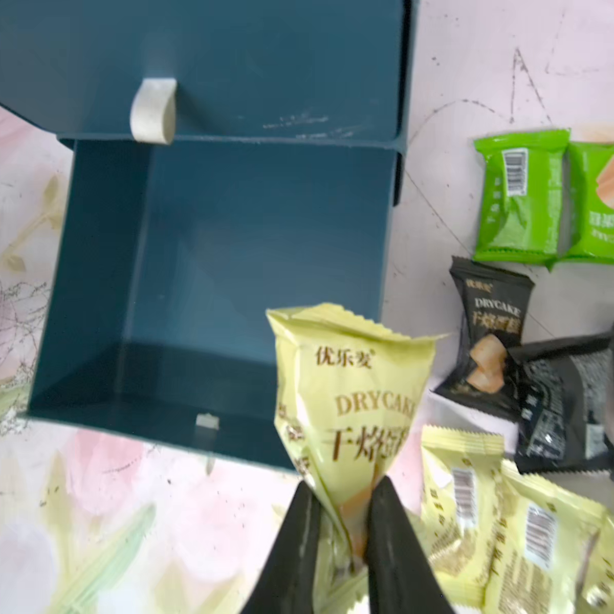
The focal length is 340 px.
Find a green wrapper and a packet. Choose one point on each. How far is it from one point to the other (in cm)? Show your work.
Green wrapper: at (612, 171), depth ≈ 19.8 cm
Packet: at (524, 156), depth ≈ 20.4 cm
Difference in the image plane ≈ 4.9 cm
Depth difference = 20.4 − 19.8 = 0.6 cm
Distance = √(difference in the image plane² + depth difference²) = √(4.9² + 0.6²) = 4.9 cm
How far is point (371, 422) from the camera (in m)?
0.09
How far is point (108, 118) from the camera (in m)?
0.15
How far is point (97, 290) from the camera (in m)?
0.22
